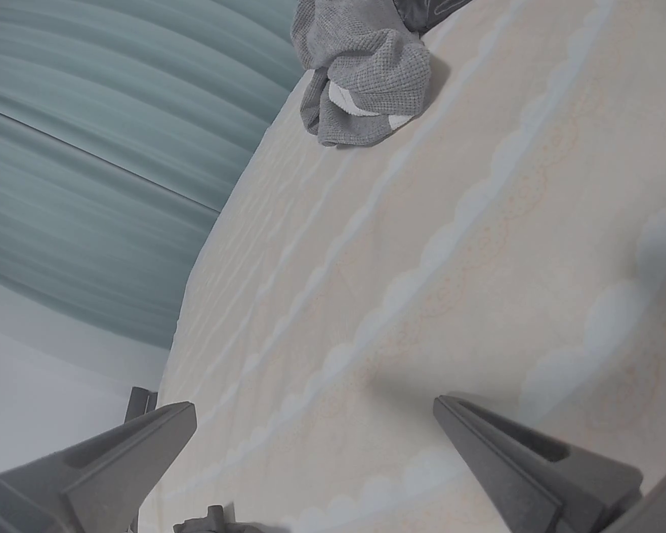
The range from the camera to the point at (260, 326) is 10.3 in.
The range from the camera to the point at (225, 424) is 9.5 in.
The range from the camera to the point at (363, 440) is 4.5 in.
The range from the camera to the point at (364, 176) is 8.2 in.
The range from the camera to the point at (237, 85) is 41.8 in.
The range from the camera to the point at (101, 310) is 66.7 in.
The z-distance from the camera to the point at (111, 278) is 60.6 in.
